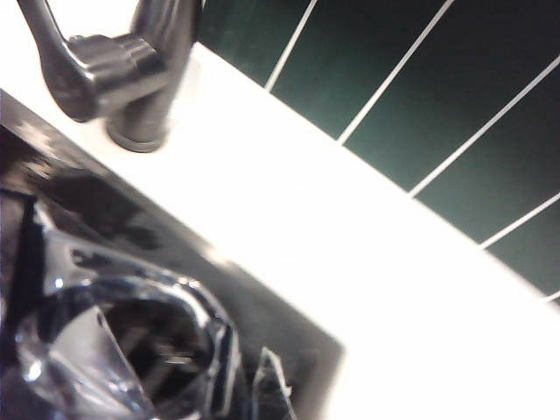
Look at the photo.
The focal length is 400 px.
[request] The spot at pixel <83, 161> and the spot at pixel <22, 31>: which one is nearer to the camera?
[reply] the spot at pixel <83, 161>
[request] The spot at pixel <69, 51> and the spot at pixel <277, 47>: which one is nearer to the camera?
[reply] the spot at pixel <69, 51>
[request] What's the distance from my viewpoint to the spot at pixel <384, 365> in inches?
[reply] ~12.0 inches
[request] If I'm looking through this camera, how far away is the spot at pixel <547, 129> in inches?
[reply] ~10.9 inches
